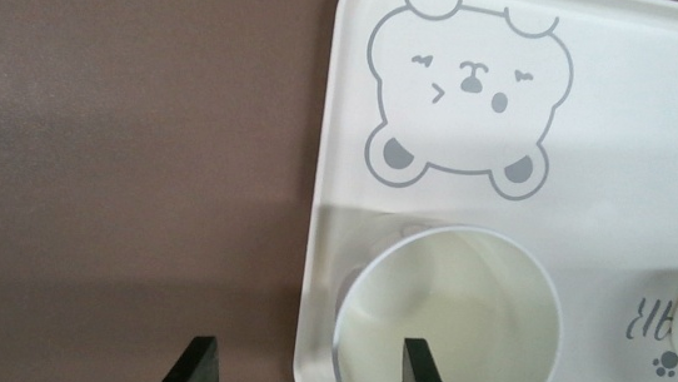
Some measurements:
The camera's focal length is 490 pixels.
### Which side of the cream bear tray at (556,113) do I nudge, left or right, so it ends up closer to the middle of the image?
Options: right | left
right

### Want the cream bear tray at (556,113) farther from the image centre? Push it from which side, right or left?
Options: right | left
left

